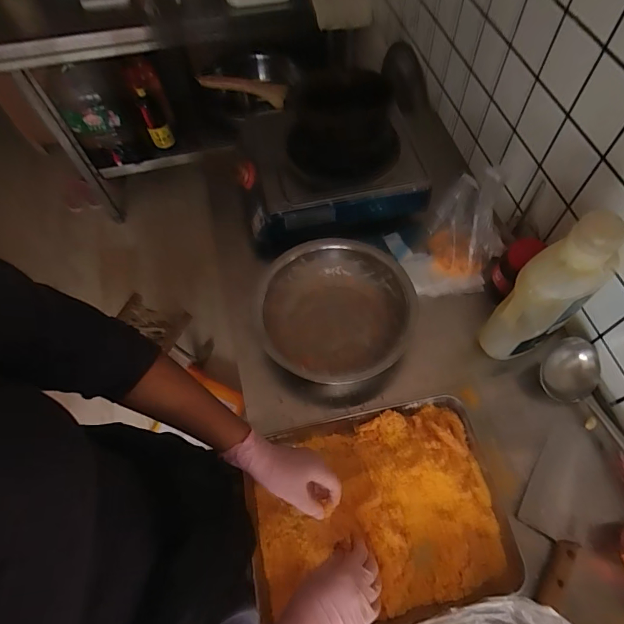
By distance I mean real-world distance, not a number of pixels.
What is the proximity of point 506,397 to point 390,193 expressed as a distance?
44.3 cm

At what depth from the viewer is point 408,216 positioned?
868 mm

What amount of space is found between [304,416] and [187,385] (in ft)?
0.868

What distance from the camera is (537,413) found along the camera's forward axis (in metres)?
0.681

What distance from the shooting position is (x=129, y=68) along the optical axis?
1.422 metres

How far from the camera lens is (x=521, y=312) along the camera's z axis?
572 mm

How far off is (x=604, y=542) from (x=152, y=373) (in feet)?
2.363

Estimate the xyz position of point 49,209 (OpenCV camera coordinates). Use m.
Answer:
(-1.204, -0.472, 2.004)

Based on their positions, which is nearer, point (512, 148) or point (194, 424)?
point (194, 424)

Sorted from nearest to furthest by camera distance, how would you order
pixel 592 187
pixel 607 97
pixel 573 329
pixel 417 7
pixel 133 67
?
pixel 607 97 → pixel 592 187 → pixel 573 329 → pixel 417 7 → pixel 133 67

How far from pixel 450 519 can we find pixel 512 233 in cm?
54.5

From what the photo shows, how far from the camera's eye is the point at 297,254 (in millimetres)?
776

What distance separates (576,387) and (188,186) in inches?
64.67

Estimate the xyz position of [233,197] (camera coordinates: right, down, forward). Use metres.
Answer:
(-0.175, -0.264, 0.959)

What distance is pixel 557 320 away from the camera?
605 mm

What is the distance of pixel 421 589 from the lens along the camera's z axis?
54.2cm

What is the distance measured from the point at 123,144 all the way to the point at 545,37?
1.484 meters

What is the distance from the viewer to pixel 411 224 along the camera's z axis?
889 millimetres

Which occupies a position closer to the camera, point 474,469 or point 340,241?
point 474,469

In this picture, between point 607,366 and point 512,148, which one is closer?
point 607,366

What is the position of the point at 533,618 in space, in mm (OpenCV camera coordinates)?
(263, 363, 456)

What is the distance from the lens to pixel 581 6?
594 mm

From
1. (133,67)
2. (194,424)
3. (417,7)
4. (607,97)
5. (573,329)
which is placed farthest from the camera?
(133,67)
